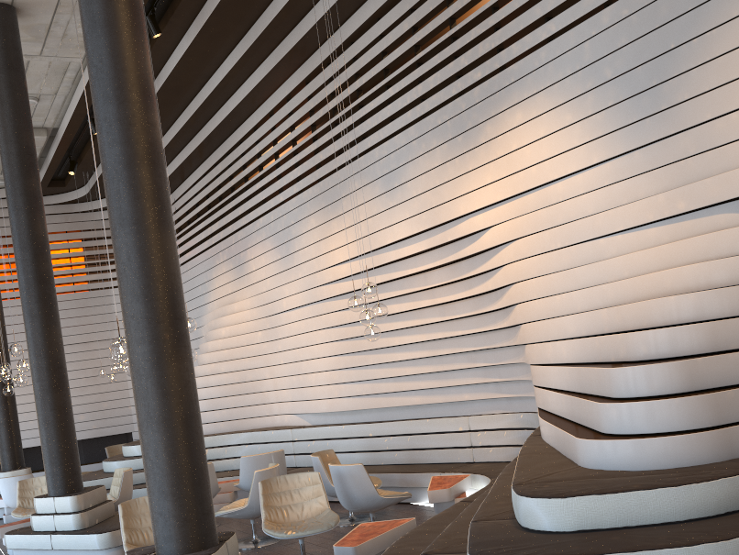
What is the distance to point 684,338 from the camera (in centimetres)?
463

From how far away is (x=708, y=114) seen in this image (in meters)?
5.45

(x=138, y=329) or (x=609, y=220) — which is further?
(x=609, y=220)

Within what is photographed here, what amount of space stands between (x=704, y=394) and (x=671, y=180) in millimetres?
1976

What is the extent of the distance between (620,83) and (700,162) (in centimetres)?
90

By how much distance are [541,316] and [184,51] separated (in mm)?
5940

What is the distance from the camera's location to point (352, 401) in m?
10.1

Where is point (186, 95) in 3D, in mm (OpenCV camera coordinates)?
(-2611, -2569, 11722)

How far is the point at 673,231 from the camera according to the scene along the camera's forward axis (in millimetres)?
5669

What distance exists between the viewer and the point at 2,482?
10.9 meters

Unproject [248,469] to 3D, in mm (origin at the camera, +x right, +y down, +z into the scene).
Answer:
(-1426, 2265, 9343)

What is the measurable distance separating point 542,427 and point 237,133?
26.0 ft

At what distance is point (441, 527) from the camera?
5.83m

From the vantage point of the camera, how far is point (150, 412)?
14.9ft

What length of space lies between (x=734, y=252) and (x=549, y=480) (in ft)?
6.44

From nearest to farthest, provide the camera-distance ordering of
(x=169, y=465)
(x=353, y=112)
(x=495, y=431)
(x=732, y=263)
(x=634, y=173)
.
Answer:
(x=169, y=465) < (x=732, y=263) < (x=634, y=173) < (x=495, y=431) < (x=353, y=112)

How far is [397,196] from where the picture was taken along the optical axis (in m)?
8.59

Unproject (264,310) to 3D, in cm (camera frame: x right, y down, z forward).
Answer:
(-154, 48, 1179)

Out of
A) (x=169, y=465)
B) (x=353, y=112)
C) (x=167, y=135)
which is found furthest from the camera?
(x=167, y=135)

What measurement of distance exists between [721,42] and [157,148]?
3.53 m

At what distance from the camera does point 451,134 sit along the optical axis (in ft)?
25.4

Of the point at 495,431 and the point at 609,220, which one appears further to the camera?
the point at 495,431

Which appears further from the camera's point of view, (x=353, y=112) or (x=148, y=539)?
(x=353, y=112)
